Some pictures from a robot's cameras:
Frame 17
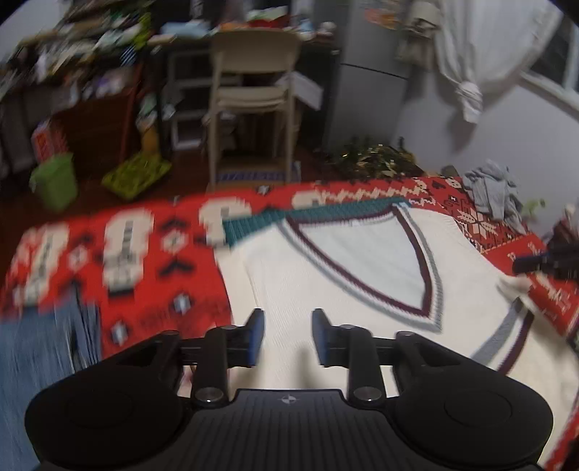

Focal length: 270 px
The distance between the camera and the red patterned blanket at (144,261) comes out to 10 inches.
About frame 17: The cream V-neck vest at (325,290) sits 10 inches from the camera.
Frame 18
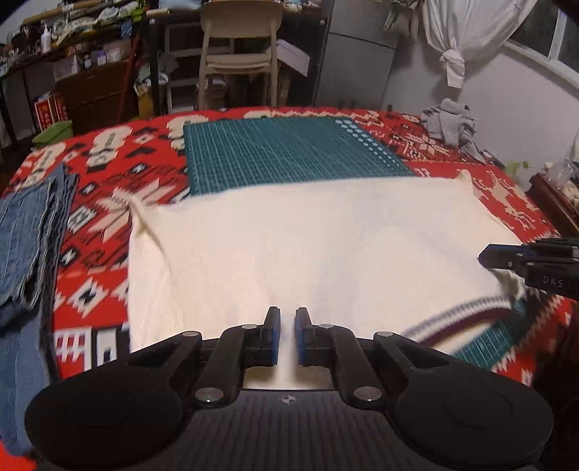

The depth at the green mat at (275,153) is 13 inches.
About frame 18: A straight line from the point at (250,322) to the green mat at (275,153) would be 9 inches long.
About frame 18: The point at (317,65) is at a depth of 51 inches.
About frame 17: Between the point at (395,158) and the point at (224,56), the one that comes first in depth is the point at (224,56).
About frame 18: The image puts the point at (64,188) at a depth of 9 inches.
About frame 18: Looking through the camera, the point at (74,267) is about 7 inches away.
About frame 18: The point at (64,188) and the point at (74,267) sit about 5 inches from each other.
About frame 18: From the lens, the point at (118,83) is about 42 inches away.
